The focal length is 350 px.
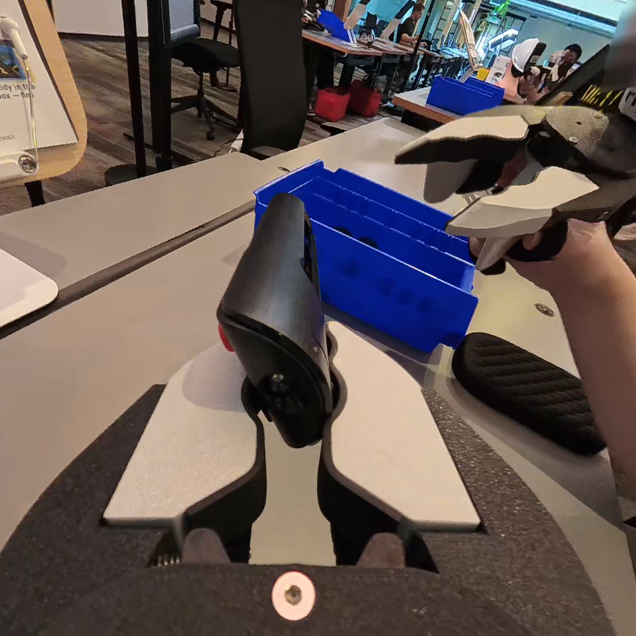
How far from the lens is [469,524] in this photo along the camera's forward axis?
0.062m

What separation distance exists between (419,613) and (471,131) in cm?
26.8

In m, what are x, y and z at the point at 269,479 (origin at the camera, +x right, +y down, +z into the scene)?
(-0.040, 0.131, 0.270)

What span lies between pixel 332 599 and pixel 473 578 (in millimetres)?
24

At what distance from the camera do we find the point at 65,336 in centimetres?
31.6

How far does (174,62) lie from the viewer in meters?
4.435

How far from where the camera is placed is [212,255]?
48.1 cm

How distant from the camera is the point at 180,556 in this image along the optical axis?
0.059m

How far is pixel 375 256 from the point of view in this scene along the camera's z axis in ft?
1.324

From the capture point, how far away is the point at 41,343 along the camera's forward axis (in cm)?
30.2

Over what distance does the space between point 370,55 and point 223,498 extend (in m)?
4.976

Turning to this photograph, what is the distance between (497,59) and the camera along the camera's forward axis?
3365 millimetres

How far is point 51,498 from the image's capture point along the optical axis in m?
0.059

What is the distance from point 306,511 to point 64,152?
1.159 feet

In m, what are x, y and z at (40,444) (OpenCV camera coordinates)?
(-0.205, 0.094, 0.239)

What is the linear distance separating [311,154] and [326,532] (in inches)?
38.99

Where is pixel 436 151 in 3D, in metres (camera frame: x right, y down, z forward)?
(0.075, -0.106, 0.246)
